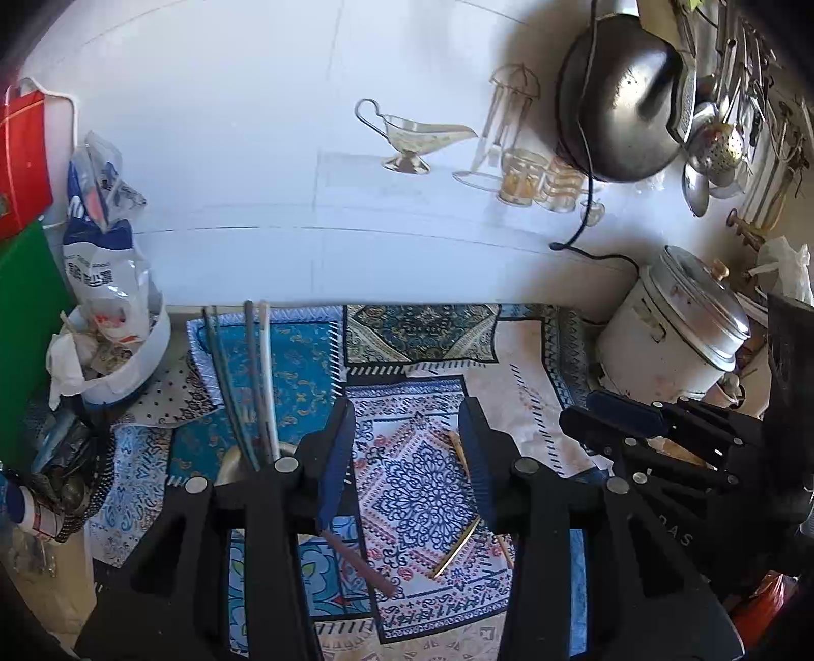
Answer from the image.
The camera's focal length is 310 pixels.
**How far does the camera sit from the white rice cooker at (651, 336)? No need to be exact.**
Approximately 37 cm.

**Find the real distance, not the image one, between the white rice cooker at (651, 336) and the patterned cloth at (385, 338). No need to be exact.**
Approximately 42 cm.

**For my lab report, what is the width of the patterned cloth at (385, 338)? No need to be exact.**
I'd put it at 9 cm.

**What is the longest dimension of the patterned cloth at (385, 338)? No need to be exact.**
Maybe 24 cm.

